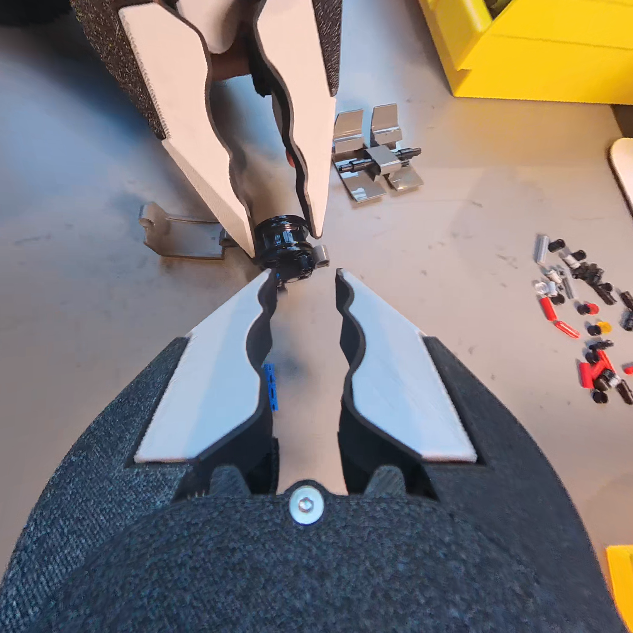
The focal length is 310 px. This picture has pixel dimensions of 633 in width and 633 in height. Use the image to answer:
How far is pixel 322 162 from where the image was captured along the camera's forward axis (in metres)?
0.143

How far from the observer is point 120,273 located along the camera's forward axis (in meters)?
0.159

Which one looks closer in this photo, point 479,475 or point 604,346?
point 479,475

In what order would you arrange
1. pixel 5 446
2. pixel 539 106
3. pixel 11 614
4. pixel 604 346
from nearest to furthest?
pixel 11 614 < pixel 5 446 < pixel 604 346 < pixel 539 106

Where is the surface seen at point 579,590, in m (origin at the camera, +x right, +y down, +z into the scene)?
(0.038, 0.040, 0.049)

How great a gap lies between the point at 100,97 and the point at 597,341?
1.175 feet

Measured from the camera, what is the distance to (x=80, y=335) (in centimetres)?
14.8

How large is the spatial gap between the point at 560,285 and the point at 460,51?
178 millimetres

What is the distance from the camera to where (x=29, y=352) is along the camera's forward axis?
0.464 feet

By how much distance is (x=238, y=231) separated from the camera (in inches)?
5.88

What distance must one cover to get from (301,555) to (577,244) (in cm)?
29.0

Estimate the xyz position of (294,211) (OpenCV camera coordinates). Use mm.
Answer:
(-15, -66, 191)

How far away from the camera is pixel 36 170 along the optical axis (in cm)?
16.1

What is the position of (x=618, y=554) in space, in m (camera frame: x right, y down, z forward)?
(0.159, 0.125, 0.175)

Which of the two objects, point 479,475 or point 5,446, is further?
point 5,446

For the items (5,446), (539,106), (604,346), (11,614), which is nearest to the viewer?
(11,614)

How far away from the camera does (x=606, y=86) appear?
0.264m

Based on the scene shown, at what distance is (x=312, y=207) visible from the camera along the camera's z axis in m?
0.152

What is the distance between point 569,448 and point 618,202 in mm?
211

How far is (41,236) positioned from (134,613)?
0.181m

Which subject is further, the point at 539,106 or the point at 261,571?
the point at 539,106

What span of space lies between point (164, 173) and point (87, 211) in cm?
4.7

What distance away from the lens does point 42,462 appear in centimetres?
13.4
